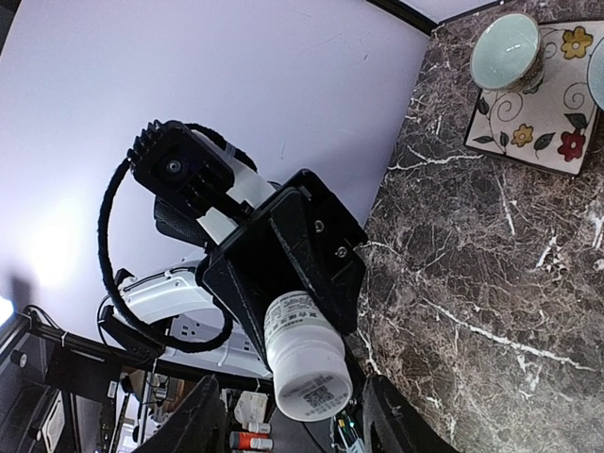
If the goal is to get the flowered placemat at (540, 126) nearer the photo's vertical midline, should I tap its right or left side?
right
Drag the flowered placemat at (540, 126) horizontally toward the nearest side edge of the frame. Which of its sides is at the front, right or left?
right
